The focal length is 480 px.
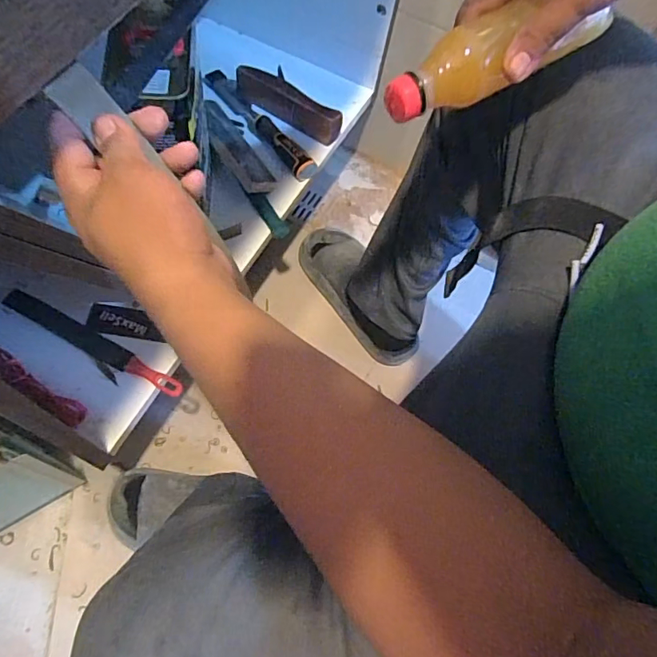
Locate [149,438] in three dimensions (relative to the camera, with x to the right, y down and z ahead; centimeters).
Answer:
(-28.6, 17.6, 73.1)

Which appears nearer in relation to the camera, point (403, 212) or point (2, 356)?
point (2, 356)

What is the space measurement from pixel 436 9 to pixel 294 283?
0.471 m

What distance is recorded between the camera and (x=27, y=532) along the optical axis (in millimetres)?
661

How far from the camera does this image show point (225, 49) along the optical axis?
0.840 metres

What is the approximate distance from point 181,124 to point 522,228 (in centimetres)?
36.5

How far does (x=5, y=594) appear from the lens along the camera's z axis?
625mm

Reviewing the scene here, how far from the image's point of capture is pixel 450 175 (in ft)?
1.938

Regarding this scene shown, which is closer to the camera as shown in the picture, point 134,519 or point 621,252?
point 621,252

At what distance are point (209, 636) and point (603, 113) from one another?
0.472 metres

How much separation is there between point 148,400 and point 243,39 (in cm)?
63.2

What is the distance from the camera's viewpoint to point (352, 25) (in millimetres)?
816

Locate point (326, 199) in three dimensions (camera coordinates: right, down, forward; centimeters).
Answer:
(-1.0, -25.7, 99.7)

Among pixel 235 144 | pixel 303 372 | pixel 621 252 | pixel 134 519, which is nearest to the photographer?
pixel 303 372

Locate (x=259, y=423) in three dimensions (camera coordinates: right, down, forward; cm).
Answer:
(-3.3, 4.5, 22.0)

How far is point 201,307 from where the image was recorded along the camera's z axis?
23.8cm

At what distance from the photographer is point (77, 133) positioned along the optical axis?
0.892ft

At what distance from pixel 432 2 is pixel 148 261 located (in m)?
0.736

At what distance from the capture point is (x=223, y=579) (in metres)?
0.232

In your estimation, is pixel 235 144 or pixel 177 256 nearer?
pixel 177 256

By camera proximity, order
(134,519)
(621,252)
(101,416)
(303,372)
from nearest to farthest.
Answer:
(303,372) → (621,252) → (101,416) → (134,519)

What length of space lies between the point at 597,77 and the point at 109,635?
0.535 metres

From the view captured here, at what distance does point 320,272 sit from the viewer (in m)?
0.858
